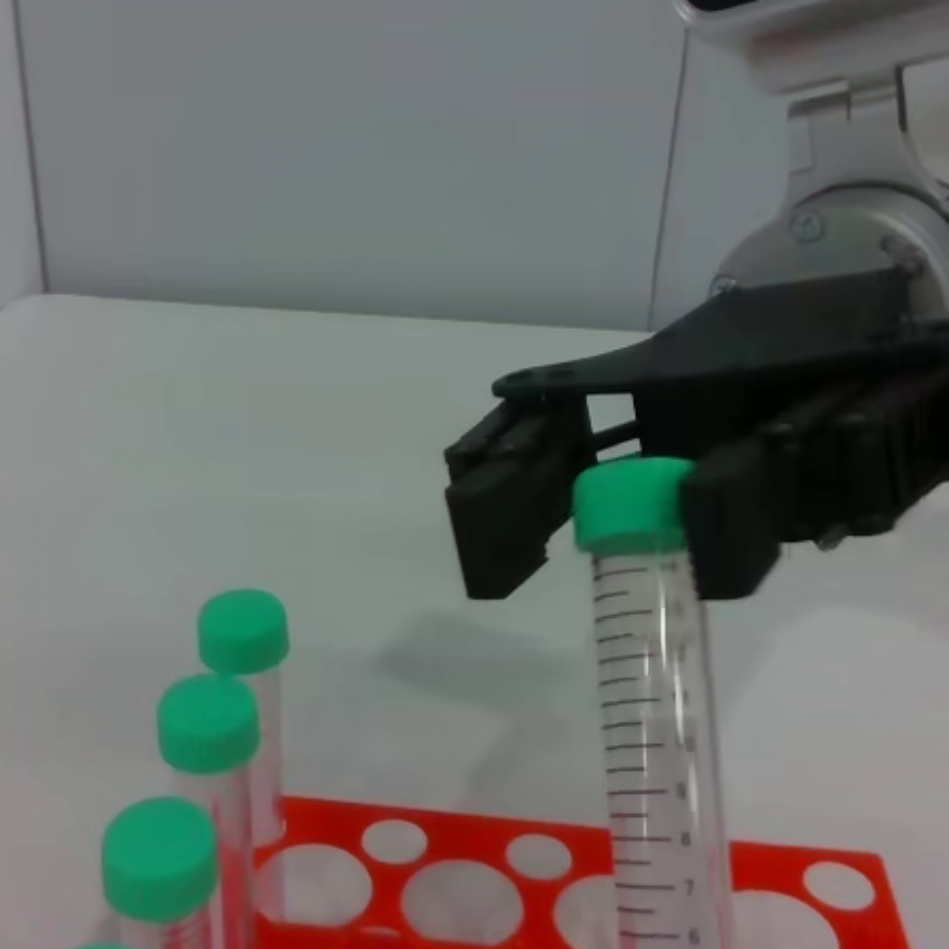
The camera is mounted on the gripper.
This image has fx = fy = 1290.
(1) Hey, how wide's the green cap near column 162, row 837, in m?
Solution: Approximately 0.020 m
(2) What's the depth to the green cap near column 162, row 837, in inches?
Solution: Approximately 9.1 in
